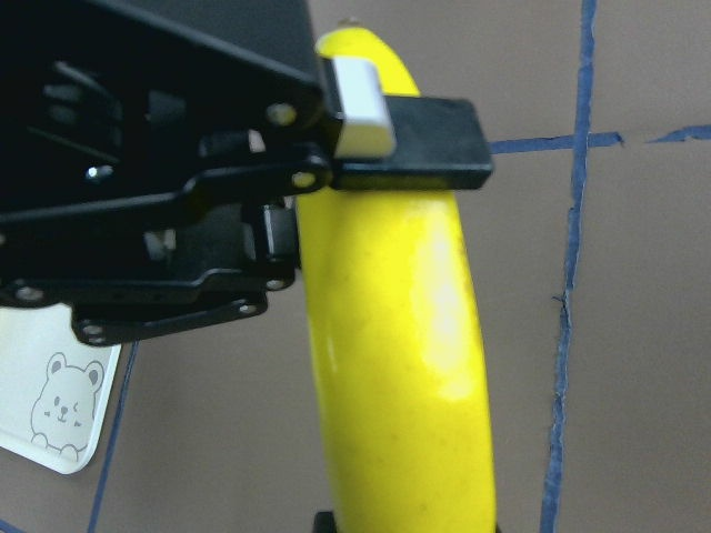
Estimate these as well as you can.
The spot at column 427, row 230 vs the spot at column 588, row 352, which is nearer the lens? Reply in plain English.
The spot at column 427, row 230 is in front.
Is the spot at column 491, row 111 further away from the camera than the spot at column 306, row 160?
Yes.
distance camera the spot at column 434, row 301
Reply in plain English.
11.2 centimetres or so.
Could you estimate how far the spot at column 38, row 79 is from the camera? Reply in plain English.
The spot at column 38, row 79 sits about 8.4 centimetres away.
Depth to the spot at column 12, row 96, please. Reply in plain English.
I'd estimate 8.6 centimetres.
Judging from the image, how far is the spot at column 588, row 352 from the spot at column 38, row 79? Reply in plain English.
It's about 31.7 centimetres.
